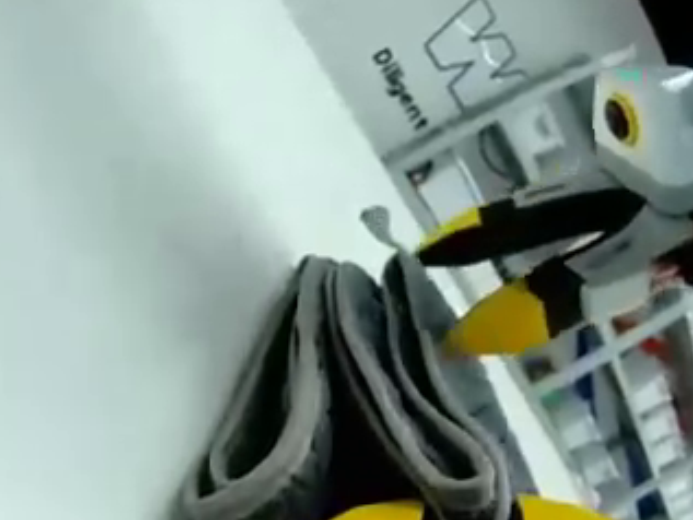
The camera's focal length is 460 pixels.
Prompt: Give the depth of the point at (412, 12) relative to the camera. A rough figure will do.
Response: 253 centimeters

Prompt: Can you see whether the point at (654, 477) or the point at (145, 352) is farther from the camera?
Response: the point at (654, 477)

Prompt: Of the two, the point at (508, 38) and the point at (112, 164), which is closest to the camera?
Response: the point at (112, 164)

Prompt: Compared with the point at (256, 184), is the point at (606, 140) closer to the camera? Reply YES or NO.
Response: YES

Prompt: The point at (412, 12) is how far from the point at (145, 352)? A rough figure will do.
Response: 288 centimeters

